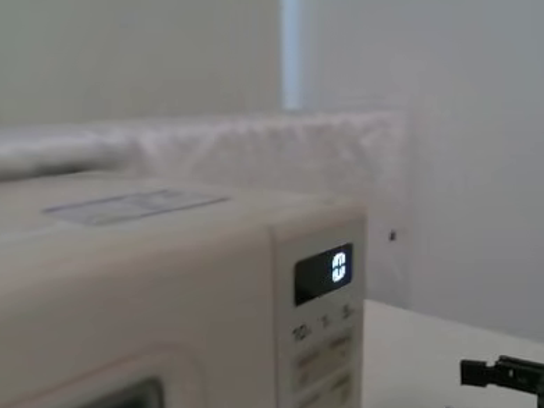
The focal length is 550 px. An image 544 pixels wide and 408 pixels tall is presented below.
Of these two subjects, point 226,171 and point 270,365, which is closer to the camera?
point 270,365

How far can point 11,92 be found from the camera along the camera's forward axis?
575 mm

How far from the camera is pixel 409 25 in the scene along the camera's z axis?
2.982 ft

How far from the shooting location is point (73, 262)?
7.72 inches

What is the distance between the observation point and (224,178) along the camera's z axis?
652 mm

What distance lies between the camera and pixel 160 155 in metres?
0.574

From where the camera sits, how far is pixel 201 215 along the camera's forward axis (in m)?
0.276

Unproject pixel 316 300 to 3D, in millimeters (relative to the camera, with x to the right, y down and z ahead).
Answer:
(23, 50, 290)

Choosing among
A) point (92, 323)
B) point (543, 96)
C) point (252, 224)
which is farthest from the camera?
point (543, 96)

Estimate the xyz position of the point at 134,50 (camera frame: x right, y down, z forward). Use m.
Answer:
(-0.178, -0.196, 0.713)

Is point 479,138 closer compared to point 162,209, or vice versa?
point 162,209

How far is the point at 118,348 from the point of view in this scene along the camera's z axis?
0.202 metres

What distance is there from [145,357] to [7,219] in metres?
0.123

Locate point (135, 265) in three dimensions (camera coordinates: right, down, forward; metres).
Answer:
(-0.053, 0.024, 0.208)

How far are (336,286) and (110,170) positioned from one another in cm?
30.5

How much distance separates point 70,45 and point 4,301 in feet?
1.736

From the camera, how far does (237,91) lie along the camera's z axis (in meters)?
0.887

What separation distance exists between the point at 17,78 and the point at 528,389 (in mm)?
555

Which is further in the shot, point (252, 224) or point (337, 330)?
point (337, 330)

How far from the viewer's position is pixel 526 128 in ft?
2.750

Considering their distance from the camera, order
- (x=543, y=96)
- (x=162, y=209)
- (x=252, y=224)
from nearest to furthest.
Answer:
(x=252, y=224) → (x=162, y=209) → (x=543, y=96)

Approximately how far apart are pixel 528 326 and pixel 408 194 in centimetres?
27.3
